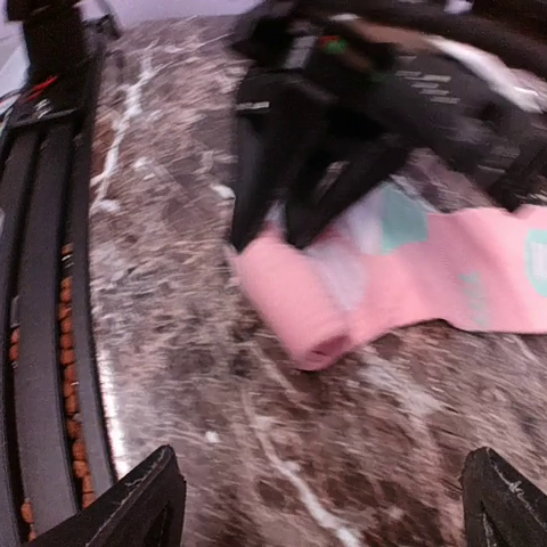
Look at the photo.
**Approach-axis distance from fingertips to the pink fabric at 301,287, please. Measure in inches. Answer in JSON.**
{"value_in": 2.9}

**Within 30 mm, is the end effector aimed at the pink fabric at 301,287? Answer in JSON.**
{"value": true}

